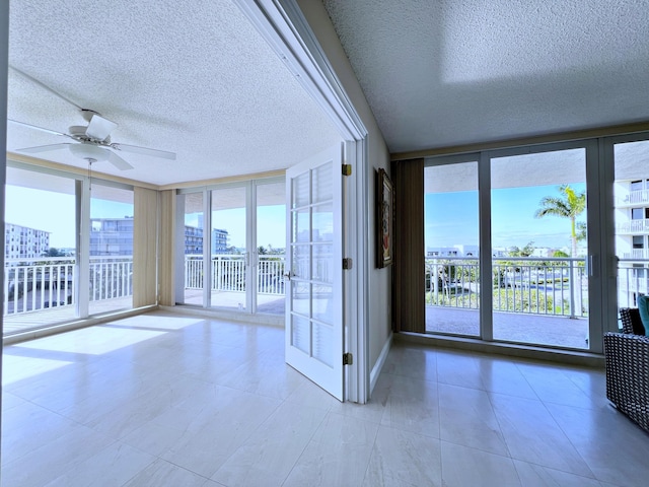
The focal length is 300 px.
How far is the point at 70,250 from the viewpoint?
4.27m

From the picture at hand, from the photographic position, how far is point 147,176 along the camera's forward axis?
182 inches

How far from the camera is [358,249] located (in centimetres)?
234

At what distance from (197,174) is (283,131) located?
219cm

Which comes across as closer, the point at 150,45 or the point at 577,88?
the point at 150,45

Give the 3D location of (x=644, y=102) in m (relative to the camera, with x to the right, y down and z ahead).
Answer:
(2.60, -1.14, 2.44)

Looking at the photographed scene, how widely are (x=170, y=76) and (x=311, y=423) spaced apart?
2.56 meters

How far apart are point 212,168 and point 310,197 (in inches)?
85.4

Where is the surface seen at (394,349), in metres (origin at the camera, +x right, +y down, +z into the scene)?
(0.81, 1.22, 3.44)

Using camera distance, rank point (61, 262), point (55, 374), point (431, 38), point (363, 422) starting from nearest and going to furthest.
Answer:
point (431, 38)
point (363, 422)
point (55, 374)
point (61, 262)

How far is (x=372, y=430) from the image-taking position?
1969 millimetres

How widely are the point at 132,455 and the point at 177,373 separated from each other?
1.03 m

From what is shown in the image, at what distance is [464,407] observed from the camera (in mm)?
2238

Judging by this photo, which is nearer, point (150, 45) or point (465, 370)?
point (150, 45)

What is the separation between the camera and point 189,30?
165 centimetres

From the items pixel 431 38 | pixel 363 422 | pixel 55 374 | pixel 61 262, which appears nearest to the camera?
pixel 431 38

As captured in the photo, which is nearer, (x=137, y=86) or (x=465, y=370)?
(x=137, y=86)

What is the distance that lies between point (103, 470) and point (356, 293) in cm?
183

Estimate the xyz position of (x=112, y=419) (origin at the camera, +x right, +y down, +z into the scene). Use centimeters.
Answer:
(-147, 122, 207)

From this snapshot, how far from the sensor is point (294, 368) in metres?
2.90

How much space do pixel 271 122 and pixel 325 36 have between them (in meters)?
1.31

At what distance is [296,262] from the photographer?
3.00m

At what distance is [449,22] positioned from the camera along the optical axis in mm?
1621
